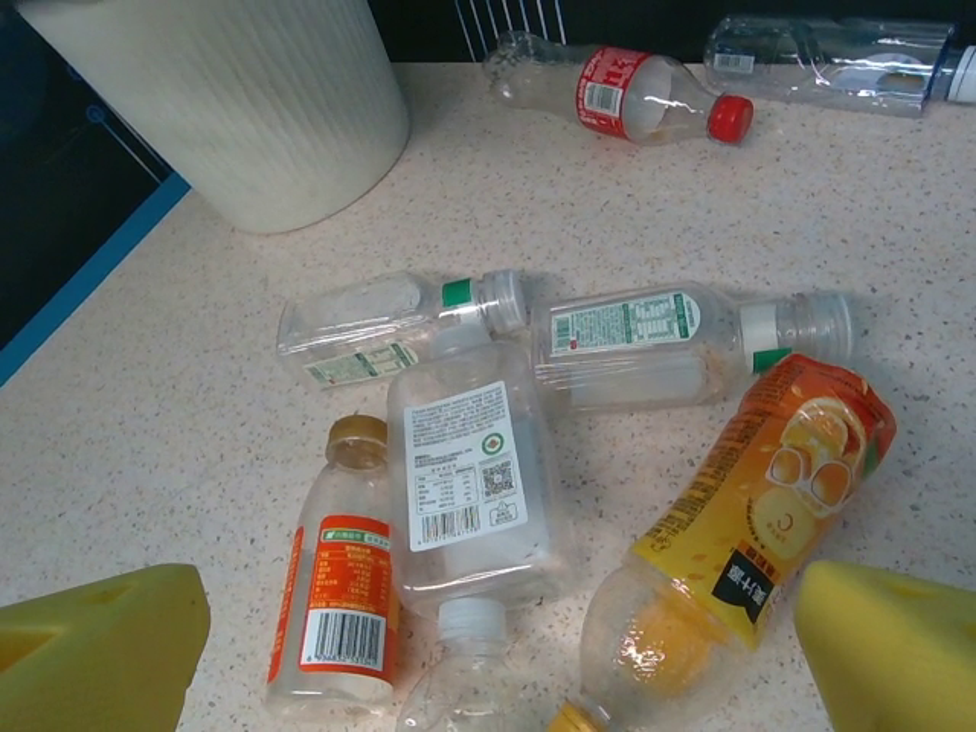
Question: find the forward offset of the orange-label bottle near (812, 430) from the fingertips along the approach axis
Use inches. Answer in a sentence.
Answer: Ignoring sideways offset, the orange-label bottle near (812, 430) is ahead of the fingertips along the approach axis by 5.8 in.

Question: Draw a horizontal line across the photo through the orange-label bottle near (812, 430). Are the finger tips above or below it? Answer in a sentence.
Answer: In the photo, the finger tips are below the orange-label bottle near (812, 430).

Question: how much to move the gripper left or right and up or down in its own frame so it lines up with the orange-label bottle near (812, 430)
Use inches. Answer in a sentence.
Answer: The sideways and vertical offset from the gripper's axis to the orange-label bottle near (812, 430) is 5.3 in to the right and 2.4 in down.

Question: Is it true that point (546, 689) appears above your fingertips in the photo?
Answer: No.

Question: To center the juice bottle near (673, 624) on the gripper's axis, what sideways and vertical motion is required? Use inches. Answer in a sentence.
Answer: To line the gripper up with the juice bottle near (673, 624), it should move 2.8 in to the right and 4.7 in down.

